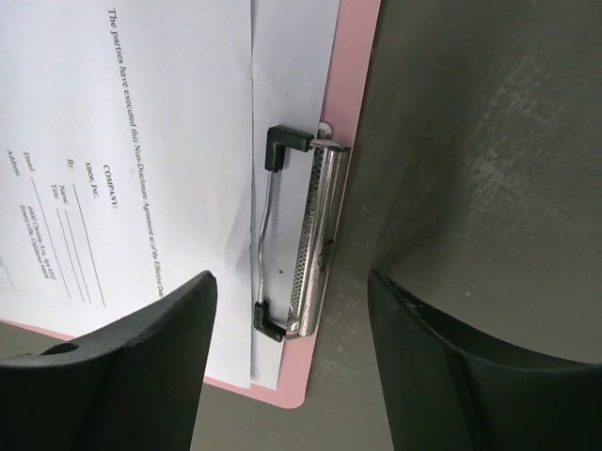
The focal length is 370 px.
remaining end effector advance to the pink clipboard near x=358, y=14 (metres)? Roughly is fine. Use a full sentence. Answer: The axial distance from the jaws to the pink clipboard near x=358, y=14 is 0.04 m.
How far does the hand have to reach forward to get level with the white paper near x=109, y=221 (metres)? Roughly is fine. Use a full sentence. Answer: Along the tool axis, the white paper near x=109, y=221 sits beyond the tool tip by 0.03 m.
Lateral offset direction of the white paper near x=109, y=221 relative to the TCP: left or right? Use a full sentence. Answer: With the gripper as reference, the white paper near x=109, y=221 sits to the left.
